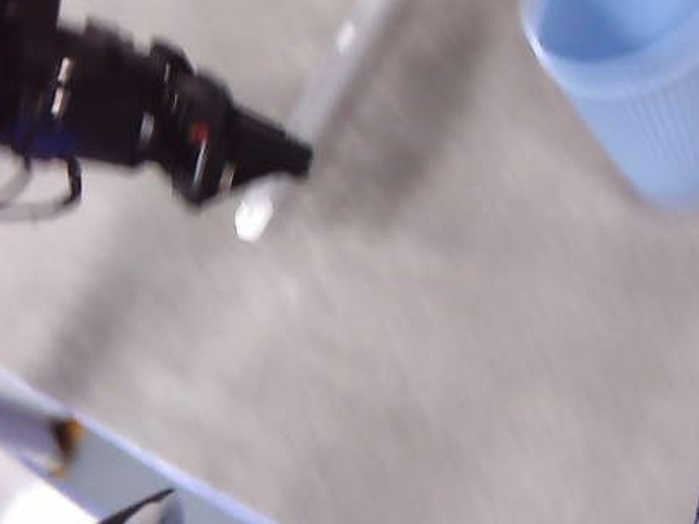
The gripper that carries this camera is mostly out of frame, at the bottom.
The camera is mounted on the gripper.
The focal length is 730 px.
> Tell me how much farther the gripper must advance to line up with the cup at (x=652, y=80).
162 mm
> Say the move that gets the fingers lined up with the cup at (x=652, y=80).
74 mm to the right, then 72 mm up
